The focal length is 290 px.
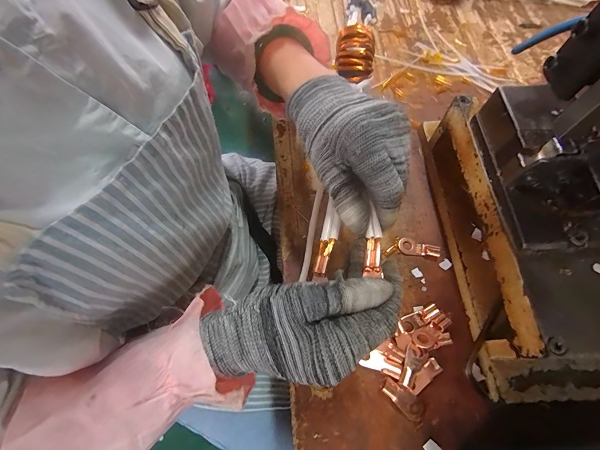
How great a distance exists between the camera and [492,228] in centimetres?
23.8

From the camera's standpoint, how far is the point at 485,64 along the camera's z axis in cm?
42.6

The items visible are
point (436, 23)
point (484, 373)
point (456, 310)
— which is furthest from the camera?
point (436, 23)

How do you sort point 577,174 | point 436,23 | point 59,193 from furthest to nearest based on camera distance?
1. point 436,23
2. point 577,174
3. point 59,193

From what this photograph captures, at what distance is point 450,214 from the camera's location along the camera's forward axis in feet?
1.014

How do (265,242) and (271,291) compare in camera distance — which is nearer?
(271,291)

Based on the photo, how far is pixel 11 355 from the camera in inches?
5.78

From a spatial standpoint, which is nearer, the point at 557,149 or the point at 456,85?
the point at 557,149

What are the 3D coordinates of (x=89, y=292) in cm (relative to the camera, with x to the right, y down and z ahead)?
(-13.3, 4.3, 18.2)

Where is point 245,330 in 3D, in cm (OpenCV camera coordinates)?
(-3.2, 6.2, 16.8)

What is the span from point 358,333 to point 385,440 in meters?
0.139

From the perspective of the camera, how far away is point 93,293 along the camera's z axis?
0.606 feet

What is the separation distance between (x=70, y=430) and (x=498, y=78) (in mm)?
580

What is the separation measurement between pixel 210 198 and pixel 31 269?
144 millimetres

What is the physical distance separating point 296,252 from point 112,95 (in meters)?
0.200

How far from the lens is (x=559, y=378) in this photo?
0.789 ft

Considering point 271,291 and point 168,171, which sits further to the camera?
point 168,171

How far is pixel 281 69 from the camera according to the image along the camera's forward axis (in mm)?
261

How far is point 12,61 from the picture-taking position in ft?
0.403

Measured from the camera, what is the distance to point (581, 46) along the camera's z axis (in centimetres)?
16.3

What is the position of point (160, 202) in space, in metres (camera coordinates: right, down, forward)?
(-0.101, -0.016, 0.207)

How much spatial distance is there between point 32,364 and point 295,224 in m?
0.224

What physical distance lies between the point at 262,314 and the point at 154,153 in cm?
12.4
